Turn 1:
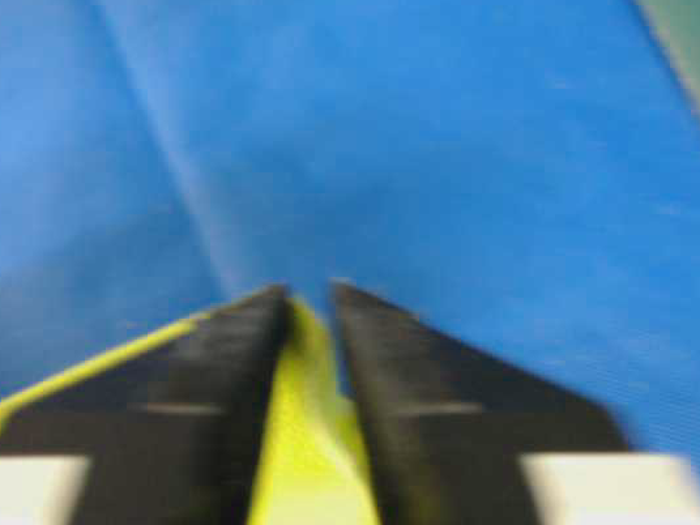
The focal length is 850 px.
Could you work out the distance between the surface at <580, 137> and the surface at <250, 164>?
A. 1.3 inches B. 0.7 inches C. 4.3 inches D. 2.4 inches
C. 4.3 inches
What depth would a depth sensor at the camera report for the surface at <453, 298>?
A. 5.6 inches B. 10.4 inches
B. 10.4 inches
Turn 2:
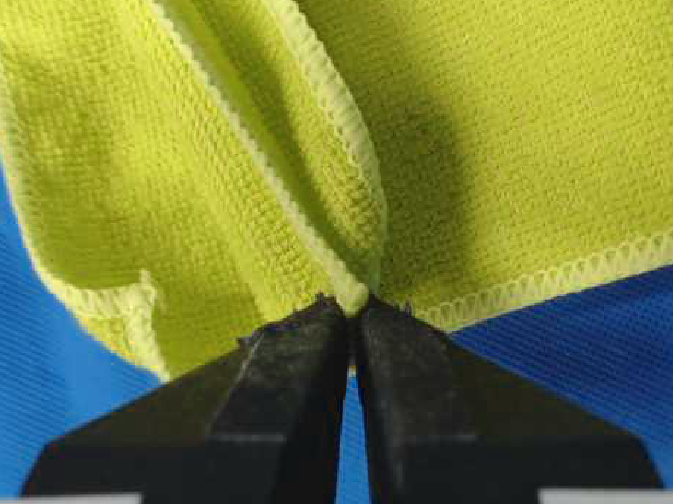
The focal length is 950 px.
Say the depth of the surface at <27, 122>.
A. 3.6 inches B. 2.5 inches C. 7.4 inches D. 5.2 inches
C. 7.4 inches
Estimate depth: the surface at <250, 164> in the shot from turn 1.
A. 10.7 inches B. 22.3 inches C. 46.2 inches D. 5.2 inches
A. 10.7 inches
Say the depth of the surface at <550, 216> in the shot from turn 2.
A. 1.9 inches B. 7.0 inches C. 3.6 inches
B. 7.0 inches
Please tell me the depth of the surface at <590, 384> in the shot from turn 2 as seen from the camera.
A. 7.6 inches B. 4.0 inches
A. 7.6 inches
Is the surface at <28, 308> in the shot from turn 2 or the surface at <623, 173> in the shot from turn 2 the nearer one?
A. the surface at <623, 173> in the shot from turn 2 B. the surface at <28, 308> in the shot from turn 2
A. the surface at <623, 173> in the shot from turn 2
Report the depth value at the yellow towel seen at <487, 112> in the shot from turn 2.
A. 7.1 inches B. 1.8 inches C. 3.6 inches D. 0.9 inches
A. 7.1 inches
